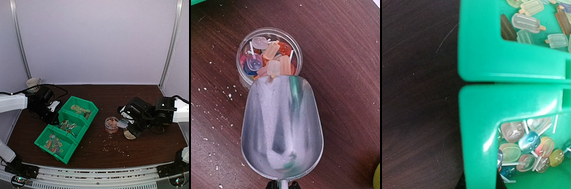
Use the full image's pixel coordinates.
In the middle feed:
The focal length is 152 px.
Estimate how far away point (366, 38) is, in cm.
31.3
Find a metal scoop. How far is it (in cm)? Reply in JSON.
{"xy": [280, 125], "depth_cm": 10.2}
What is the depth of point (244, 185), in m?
0.215
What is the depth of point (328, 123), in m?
0.263
